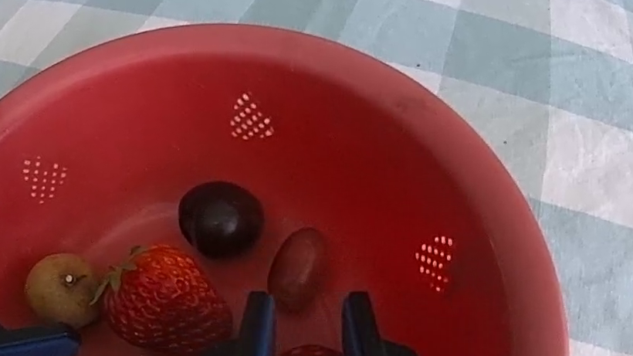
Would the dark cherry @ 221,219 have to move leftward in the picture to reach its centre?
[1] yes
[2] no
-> 2
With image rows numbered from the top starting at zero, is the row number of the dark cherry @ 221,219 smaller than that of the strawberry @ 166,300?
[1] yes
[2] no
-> 1
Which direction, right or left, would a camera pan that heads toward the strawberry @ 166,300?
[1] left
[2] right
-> 1
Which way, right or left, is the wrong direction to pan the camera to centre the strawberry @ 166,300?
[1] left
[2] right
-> 2
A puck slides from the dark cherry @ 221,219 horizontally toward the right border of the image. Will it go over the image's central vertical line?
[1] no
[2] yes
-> 2
